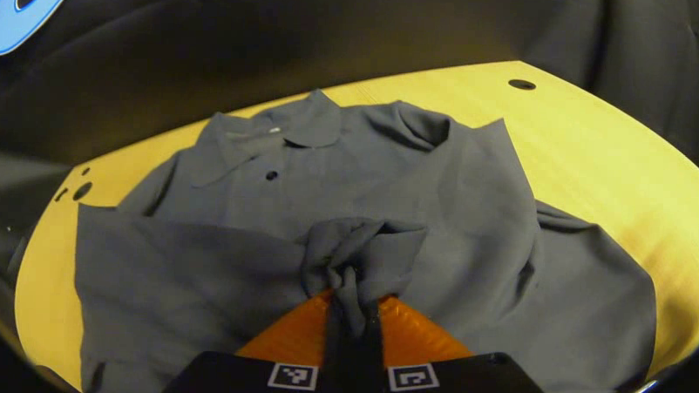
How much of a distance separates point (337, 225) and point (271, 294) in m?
0.066

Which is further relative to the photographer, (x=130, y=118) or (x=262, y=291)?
(x=130, y=118)

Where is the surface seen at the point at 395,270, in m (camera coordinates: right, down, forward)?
(0.026, 0.049, 0.156)

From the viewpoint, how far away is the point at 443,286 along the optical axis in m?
0.170

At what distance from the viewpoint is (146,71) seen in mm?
309

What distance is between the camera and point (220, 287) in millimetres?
171

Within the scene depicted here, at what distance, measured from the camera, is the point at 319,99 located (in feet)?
1.299

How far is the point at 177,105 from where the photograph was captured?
39.0 centimetres

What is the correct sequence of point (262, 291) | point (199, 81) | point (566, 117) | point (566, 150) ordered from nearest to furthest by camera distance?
point (262, 291) < point (566, 150) < point (566, 117) < point (199, 81)

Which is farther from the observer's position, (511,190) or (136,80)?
(136,80)

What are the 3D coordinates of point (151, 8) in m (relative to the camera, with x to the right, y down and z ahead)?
(-0.278, -0.280, 0.221)

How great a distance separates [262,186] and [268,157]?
0.183 ft

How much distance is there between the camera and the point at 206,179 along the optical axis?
0.292 metres

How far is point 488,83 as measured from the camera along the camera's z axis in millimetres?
402

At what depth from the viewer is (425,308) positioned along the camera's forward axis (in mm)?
154

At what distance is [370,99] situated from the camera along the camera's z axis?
0.394 meters

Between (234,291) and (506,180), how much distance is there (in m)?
0.224

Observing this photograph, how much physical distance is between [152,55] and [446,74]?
50.1 cm

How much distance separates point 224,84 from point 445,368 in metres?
0.476

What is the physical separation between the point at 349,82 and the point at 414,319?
440 mm

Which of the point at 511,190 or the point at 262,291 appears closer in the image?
the point at 262,291

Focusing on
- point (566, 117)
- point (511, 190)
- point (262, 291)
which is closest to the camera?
point (262, 291)

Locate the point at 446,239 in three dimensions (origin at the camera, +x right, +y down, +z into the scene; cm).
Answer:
(7.3, 3.8, 20.0)
